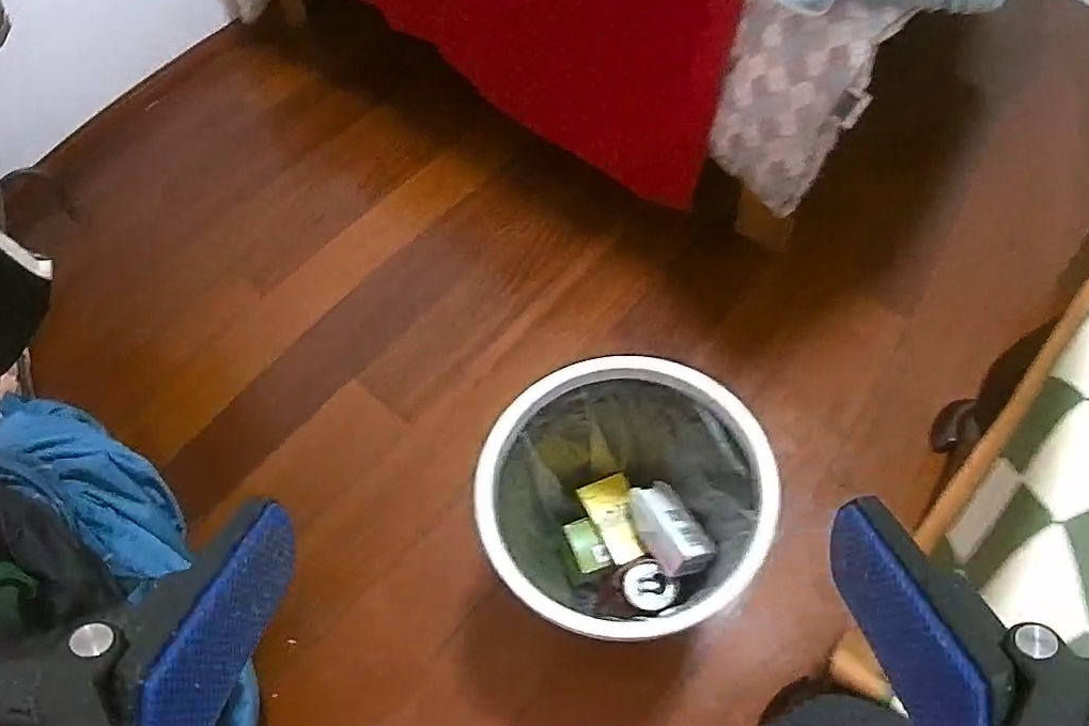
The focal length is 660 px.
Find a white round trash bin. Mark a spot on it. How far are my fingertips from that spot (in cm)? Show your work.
Where the fingertips would meet: pixel (558, 482), depth ≈ 13.1 cm
White round trash bin: pixel (496, 527), depth ≈ 48.8 cm
Forward = object depth - fingertip depth = 48.8 - 13.1 = 35.7 cm
Right of the fingertips ≈ -4.9 cm
Down from the fingertips ≈ 13.2 cm
Total distance = √(forward² + right² + down²) = √(35.7² + (-4.9)² + 13.2²) = 38.4 cm
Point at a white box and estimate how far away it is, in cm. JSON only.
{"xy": [667, 527], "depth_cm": 61.3}
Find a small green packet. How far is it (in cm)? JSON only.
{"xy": [581, 545], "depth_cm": 65.3}
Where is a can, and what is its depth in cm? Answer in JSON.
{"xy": [648, 588], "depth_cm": 59.6}
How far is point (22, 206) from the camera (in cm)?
117.9
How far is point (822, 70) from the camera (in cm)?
65.9
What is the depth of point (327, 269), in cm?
100.8
